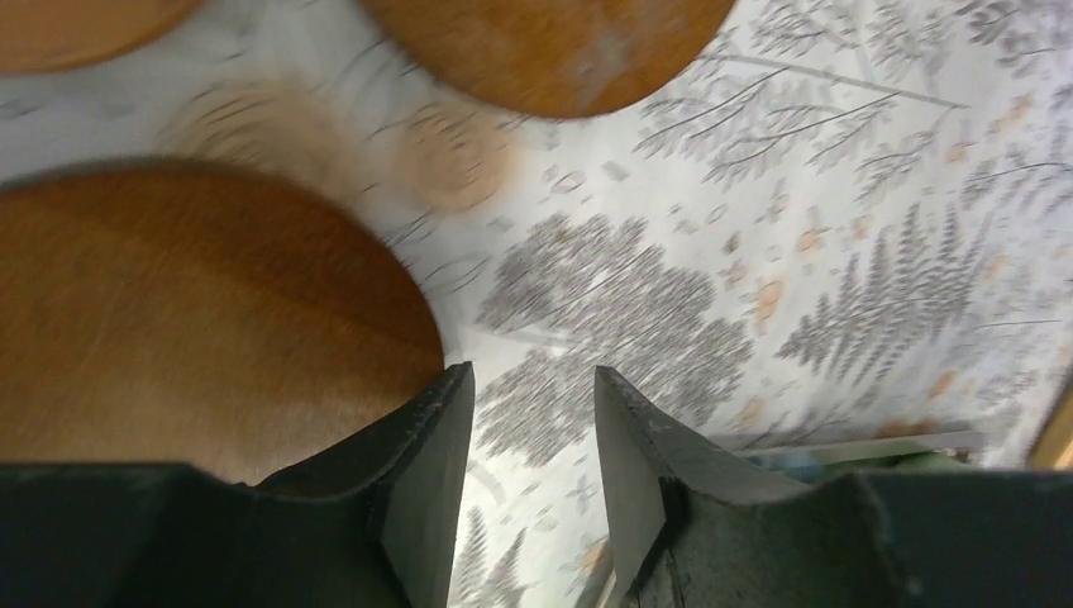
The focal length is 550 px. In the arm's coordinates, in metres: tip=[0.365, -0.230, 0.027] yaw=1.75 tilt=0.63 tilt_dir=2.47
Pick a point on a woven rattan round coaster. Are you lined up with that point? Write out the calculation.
Woven rattan round coaster: at (61, 34)
Spot straight below the gripper: (504, 350)
Offset right in the image ~ -0.078 m
Offset up in the image ~ 0.084 m
Image right, in the arm's axes = (cos(yaw), sin(yaw)) = (cos(1.75), sin(1.75)) = (-0.178, 0.984)
Image up, in the arm's axes = (-sin(yaw), cos(yaw)) = (-0.984, -0.178)
Move = offset right * image right + offset up * image up = -0.078 * (-0.178, 0.984) + 0.084 * (-0.984, -0.178) = (-0.069, -0.092) m
Goal = tip + move = (0.365, -0.230) + (-0.069, -0.092) = (0.296, -0.322) m
Distance to move = sqrt((-0.069)**2 + (-0.092)**2) = 0.115 m
Lined up (within 0.02 m)? 0.115 >= 0.02, so no
